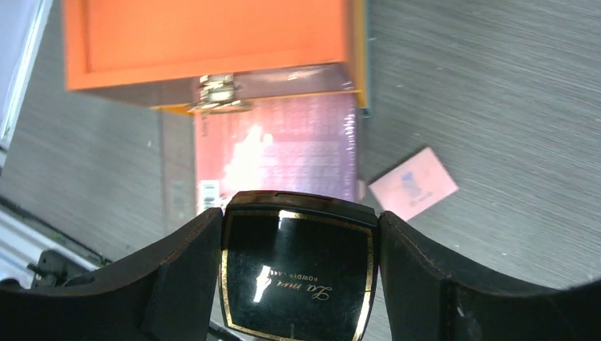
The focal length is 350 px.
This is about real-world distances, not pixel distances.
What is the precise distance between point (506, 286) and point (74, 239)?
0.548m

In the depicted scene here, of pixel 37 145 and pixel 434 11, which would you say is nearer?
pixel 434 11

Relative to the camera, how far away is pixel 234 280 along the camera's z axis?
0.140 metres

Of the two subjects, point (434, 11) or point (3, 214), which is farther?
point (3, 214)

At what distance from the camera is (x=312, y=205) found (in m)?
0.134

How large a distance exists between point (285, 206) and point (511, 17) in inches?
13.21

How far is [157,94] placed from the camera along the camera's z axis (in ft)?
0.725

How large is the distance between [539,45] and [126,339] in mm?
403

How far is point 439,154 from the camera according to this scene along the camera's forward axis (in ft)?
1.165

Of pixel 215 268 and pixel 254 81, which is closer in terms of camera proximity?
pixel 215 268

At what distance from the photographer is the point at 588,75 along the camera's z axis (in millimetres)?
319

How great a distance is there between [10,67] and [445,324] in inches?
26.53

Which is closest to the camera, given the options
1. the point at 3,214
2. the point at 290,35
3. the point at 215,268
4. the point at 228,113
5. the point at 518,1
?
the point at 215,268

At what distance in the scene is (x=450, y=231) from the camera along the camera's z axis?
35.4 cm

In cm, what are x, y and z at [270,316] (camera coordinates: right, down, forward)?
(-1.2, 6.0, 14.1)

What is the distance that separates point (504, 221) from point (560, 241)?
5.3cm

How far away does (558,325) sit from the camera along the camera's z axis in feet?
0.149

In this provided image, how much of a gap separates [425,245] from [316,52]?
0.344ft

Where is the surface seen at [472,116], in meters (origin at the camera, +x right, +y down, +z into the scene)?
(0.174, -0.054, 0.346)

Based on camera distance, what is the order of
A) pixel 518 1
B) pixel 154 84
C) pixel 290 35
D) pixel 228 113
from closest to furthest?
pixel 290 35, pixel 154 84, pixel 228 113, pixel 518 1

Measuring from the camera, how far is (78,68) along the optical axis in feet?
0.648

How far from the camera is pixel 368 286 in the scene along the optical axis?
13.5 cm

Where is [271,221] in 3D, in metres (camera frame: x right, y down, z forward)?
(-0.011, 0.020, 0.134)
